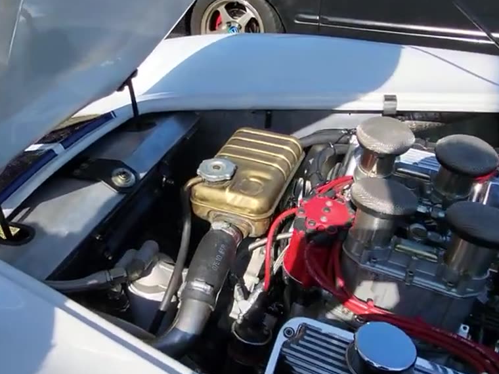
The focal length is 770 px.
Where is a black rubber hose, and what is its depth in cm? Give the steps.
Pixel: (180, 256)
Edges: (155, 332), (197, 176)
Span in pixels = √((197 - 155)² + (332 - 176)²) = 162 px
Physical span ≈ 25.7 cm
Depth = focal length · physical span / span in pixels = 770 · 25.7 / 162 = 122.2 cm
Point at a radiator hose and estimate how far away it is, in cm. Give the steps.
Pixel: (201, 288)
Edges: (171, 355), (230, 224)
Span in pixels = √((230 - 171)² + (355 - 224)²) = 144 px
Physical span ≈ 21.3 cm
Depth = focal length · physical span / span in pixels = 770 · 21.3 / 144 = 113.9 cm
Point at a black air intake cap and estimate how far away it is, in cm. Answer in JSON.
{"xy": [484, 225], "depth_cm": 95.0}
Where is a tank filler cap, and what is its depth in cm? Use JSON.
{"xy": [381, 356], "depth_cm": 87.3}
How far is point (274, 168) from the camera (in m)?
1.29
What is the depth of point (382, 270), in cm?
104.4
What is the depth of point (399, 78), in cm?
150.3
